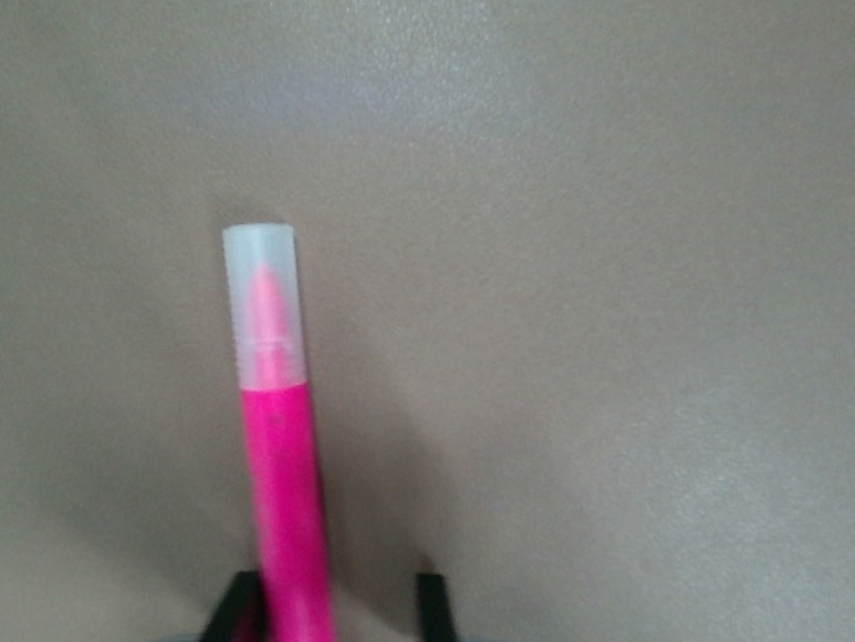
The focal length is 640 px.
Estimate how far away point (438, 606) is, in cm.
14.0
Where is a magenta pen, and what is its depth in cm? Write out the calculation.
Location: (259, 249)
Edge pixels: (255, 502), (320, 495)
Span in the image = sqrt((320 - 255)**2 + (502 - 495)**2) = 65 px
True span ~ 1.4 cm
Depth = focal length * true span / span in the image = 640 * 1.4 / 65 = 13.8 cm
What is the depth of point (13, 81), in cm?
13.6
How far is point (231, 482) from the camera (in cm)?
14.9
